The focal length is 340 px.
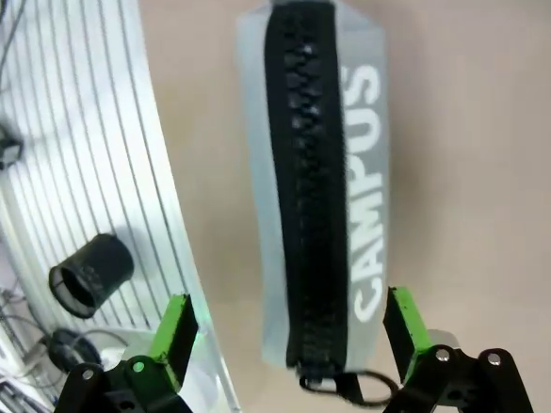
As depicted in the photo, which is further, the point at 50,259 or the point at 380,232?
the point at 50,259

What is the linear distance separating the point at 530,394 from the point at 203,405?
1.486ft

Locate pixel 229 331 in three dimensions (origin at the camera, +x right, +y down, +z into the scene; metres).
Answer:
(-0.040, 0.108, 0.283)

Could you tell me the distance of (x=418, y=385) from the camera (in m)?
0.081

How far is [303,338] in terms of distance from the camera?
0.160 m

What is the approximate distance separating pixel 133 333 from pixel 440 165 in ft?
1.641

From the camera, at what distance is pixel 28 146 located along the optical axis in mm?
428

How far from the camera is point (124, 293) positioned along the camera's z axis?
1.578 ft

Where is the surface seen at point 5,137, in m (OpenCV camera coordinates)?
(-0.424, -0.111, 0.415)

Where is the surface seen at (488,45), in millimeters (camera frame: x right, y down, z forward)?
(135, -102, 172)

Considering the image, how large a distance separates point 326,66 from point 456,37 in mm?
114

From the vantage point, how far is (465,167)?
0.662ft

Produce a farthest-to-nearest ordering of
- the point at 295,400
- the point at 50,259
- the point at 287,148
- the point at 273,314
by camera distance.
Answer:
the point at 50,259 → the point at 295,400 → the point at 273,314 → the point at 287,148

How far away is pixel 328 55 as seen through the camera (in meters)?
0.129

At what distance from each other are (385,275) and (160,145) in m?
0.292

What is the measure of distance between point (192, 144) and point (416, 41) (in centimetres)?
16.3

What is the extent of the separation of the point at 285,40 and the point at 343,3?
0.085 m

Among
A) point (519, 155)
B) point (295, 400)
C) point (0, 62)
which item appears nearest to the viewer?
point (519, 155)

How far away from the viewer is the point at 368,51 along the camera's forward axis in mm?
165

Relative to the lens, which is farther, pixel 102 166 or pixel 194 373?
pixel 194 373

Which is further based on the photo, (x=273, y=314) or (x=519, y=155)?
(x=519, y=155)

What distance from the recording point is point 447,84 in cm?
18.7

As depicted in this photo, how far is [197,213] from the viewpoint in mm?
248
